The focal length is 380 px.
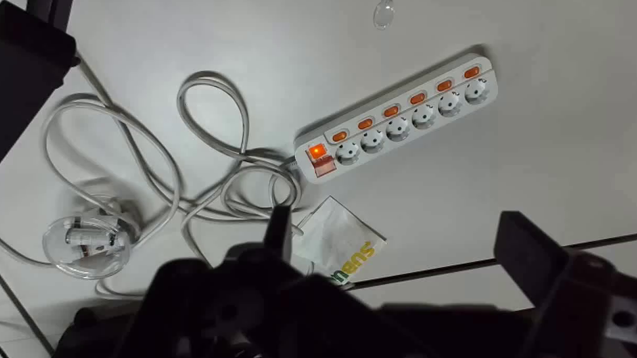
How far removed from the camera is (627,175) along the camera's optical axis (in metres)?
0.732

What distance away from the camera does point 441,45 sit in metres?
0.564

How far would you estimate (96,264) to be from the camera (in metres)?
0.611

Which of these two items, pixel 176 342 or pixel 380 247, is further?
pixel 380 247

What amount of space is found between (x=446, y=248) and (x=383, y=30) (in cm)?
44.0

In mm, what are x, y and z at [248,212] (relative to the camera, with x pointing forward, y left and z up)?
(657, 120, -57)

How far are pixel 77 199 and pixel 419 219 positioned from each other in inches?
22.83

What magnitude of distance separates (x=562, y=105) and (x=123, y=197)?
2.423 ft

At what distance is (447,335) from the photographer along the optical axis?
87mm

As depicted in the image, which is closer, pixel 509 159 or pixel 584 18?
pixel 584 18

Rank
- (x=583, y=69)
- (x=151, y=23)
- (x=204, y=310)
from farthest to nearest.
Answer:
(x=583, y=69) > (x=151, y=23) > (x=204, y=310)

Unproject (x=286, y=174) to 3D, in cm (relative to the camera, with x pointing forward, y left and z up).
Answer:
(60.9, 5.1, 0.7)

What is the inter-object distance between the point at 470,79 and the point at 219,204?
44.0 centimetres

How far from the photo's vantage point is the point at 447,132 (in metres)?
0.636

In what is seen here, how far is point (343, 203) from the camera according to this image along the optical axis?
0.677 metres

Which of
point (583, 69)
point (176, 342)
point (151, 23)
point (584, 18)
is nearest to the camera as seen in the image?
point (176, 342)

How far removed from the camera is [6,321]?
27.79 inches

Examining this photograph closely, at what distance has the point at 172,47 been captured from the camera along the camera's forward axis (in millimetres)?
523

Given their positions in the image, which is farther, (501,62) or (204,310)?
(501,62)

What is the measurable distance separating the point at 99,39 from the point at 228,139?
21.1cm

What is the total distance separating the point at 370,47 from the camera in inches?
21.77

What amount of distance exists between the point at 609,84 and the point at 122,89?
30.16 inches

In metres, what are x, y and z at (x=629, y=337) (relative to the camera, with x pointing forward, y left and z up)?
(0.114, -0.093, -0.048)
